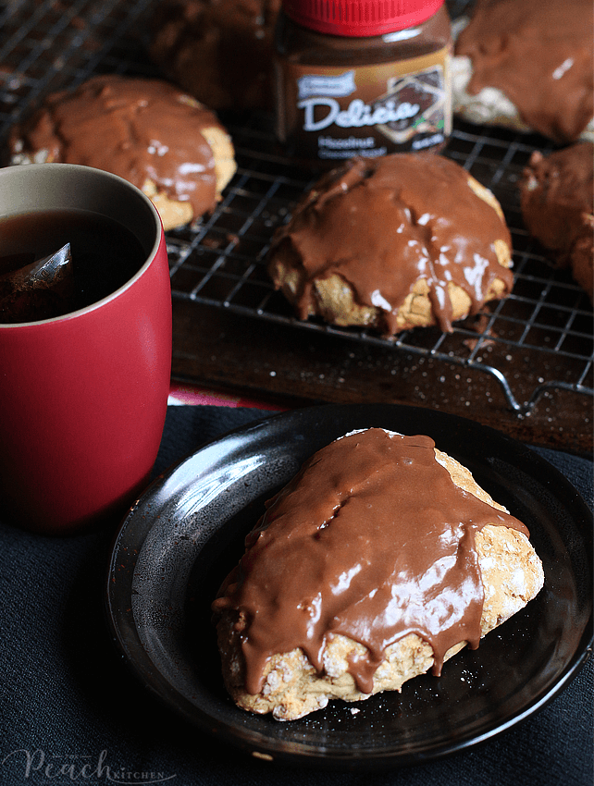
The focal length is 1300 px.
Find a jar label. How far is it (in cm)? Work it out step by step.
Location: (365, 107)
Edges: (278, 115), (450, 100)
Size in pixels = sqrt((450 - 278)**2 + (115 - 100)**2) = 173 px
Physical size ~ 7.3 cm
Depth = focal length * physical size / size in pixels = 1300 * 7.3 / 173 = 54.9 cm
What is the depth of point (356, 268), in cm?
48.9
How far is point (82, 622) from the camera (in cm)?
43.0
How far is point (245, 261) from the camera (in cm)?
56.3
